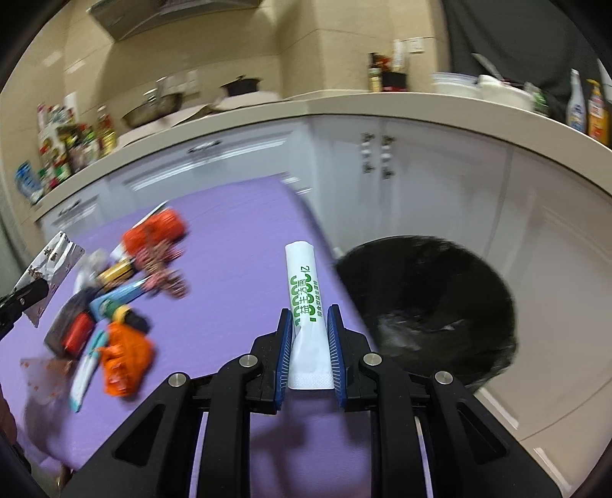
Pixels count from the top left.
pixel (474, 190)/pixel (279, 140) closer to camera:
Pixel (474, 190).
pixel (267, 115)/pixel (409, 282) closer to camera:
Pixel (409, 282).
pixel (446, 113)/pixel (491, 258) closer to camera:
Pixel (446, 113).
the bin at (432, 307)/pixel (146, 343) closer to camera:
Pixel (146, 343).
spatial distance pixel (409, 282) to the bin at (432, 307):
2.8 inches.
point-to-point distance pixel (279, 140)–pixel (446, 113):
25.3 inches.
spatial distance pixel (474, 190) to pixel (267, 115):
27.9 inches.
